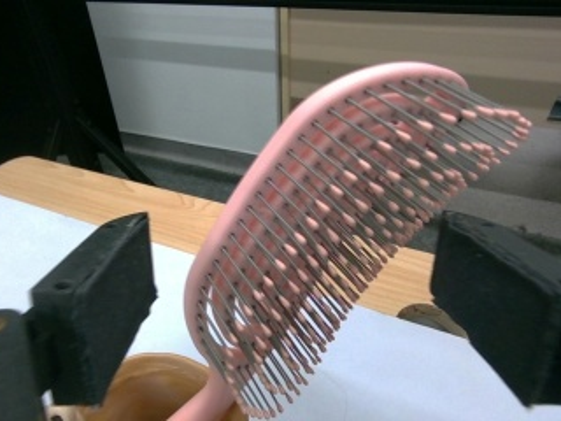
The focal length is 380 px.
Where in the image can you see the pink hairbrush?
(346, 237)

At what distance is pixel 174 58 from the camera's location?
1390 mm

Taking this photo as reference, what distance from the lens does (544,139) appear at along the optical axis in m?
1.761

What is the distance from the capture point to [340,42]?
1196mm

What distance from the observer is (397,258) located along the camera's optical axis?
349mm

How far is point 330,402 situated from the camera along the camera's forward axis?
230 millimetres

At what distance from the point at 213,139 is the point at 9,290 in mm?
1307

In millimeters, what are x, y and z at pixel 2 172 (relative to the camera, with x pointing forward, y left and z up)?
(475, 363, 49)

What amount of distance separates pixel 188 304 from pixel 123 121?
5.799ft

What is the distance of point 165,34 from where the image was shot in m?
1.345

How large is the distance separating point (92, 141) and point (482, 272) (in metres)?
1.623

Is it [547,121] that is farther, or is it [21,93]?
[21,93]

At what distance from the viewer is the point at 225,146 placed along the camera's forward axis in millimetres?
1554

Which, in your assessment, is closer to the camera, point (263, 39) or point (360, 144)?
point (360, 144)

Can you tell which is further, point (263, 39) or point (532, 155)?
point (532, 155)

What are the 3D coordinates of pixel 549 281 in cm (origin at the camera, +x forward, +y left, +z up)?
(6.9, -4.7, -1.3)

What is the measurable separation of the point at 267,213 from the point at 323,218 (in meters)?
0.014

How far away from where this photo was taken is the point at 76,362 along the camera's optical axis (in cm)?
6.6
